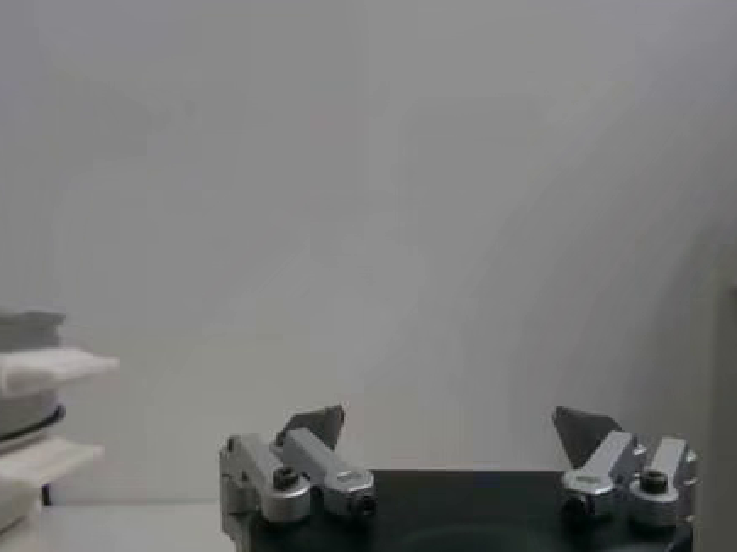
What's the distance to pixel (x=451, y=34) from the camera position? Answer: Roughly 71.2 centimeters.
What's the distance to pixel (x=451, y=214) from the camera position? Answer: Roughly 70.3 centimeters.
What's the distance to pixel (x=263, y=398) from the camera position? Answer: Roughly 68.7 centimeters.
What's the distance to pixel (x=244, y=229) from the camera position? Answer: Roughly 69.6 centimeters.
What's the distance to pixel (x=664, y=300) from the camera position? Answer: Roughly 70.7 centimeters.
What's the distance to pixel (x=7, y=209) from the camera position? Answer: Roughly 68.6 centimeters.
